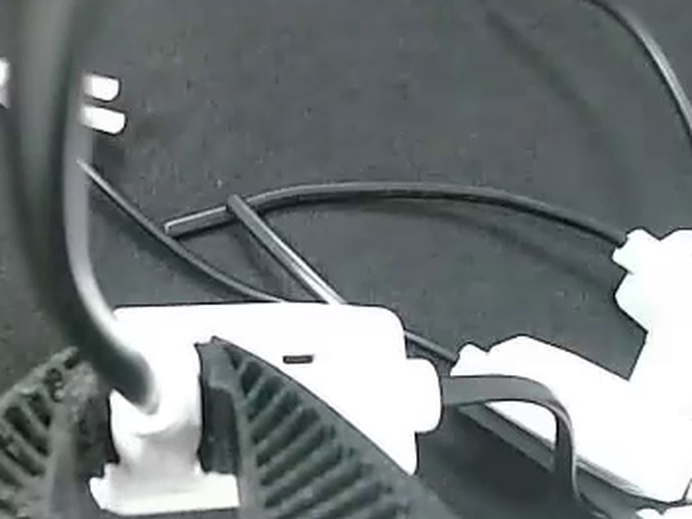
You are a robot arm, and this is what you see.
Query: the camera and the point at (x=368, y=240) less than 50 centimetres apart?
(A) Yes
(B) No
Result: (A) Yes
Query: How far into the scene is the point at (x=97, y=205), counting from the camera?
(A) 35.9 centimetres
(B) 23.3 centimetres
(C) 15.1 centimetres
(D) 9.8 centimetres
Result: (B) 23.3 centimetres
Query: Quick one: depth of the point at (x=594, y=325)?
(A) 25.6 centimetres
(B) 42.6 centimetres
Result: (A) 25.6 centimetres
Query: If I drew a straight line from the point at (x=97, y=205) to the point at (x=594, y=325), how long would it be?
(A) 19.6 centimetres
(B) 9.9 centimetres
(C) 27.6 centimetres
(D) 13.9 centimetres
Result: (D) 13.9 centimetres
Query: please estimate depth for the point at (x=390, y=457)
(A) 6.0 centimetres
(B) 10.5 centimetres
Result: (B) 10.5 centimetres
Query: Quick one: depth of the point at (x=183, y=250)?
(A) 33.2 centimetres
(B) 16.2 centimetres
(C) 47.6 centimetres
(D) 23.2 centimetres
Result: (D) 23.2 centimetres
